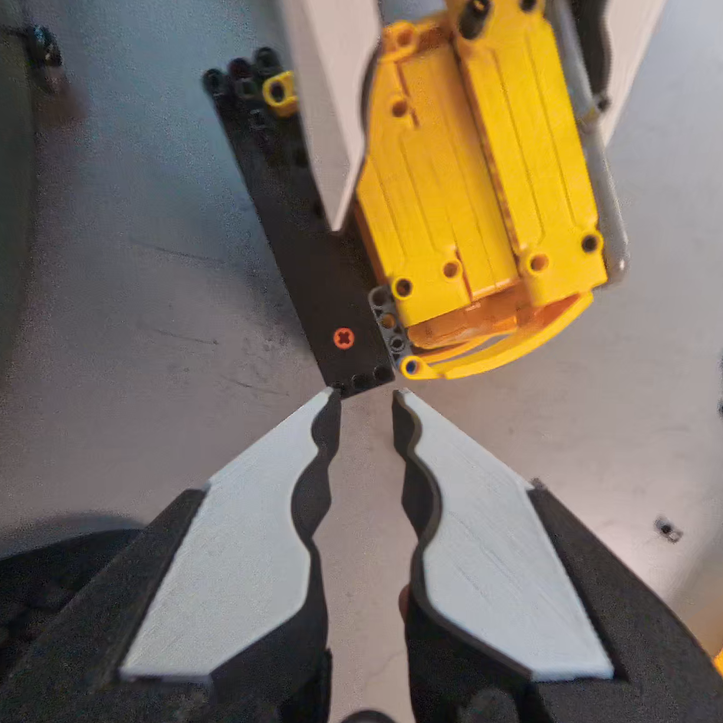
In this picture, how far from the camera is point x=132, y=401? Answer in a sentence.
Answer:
The distance from the camera to point x=132, y=401 is 22.9 cm.
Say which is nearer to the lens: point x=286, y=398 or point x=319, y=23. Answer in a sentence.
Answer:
Comparing point x=286, y=398 and point x=319, y=23, the smaller distance from the camera belongs to point x=319, y=23.
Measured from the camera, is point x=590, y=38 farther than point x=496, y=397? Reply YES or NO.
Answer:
NO
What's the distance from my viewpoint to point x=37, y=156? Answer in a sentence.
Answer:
The scene depth at point x=37, y=156 is 22.9 cm.
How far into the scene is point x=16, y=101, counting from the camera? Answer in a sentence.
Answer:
Point x=16, y=101 sits 22.1 cm from the camera.
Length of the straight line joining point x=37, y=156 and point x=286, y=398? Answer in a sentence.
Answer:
The 3D distance between point x=37, y=156 and point x=286, y=398 comes to 14.8 cm.
